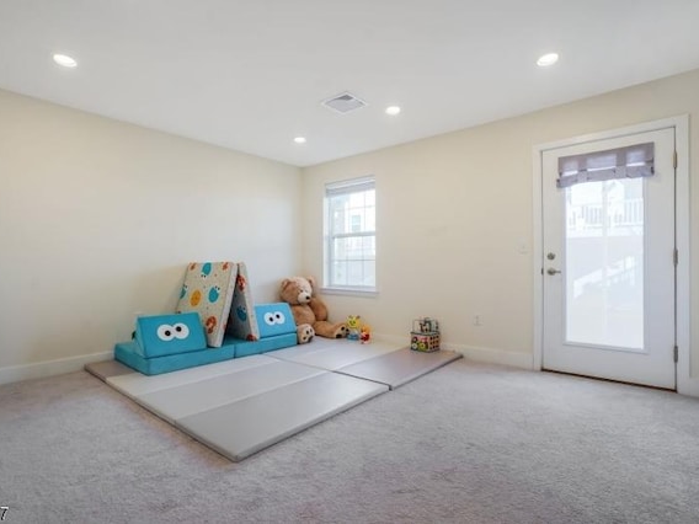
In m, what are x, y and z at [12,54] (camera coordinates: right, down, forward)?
(-2.29, -1.41, 2.45)

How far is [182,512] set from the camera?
1.46m

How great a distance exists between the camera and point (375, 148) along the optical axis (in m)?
4.62

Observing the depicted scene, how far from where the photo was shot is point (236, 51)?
2471 mm

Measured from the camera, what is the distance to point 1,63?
254 centimetres

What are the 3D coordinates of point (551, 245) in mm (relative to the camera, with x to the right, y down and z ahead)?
(1821, -150, 3439)

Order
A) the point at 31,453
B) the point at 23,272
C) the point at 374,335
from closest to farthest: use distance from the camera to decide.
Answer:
the point at 31,453 < the point at 23,272 < the point at 374,335

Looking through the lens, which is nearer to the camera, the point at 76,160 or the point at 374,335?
the point at 76,160

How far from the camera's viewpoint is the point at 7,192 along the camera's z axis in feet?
9.65

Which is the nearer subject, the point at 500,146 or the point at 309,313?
the point at 500,146

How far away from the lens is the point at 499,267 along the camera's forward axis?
3.74 meters

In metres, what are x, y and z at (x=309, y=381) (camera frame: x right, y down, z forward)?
(-0.32, 0.95, 2.95)

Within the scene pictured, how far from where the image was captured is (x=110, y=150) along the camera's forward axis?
11.6 feet

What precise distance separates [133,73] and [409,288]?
10.9ft

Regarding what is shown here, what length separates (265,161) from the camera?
16.4 feet

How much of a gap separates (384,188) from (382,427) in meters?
3.04

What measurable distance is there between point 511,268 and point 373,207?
6.25 feet

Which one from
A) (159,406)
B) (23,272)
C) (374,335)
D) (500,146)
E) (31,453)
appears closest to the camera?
(31,453)

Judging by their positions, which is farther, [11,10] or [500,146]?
[500,146]

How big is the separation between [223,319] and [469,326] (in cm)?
250

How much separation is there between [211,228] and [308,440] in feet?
9.98

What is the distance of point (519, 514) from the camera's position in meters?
1.49

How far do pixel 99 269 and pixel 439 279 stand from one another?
3.44m
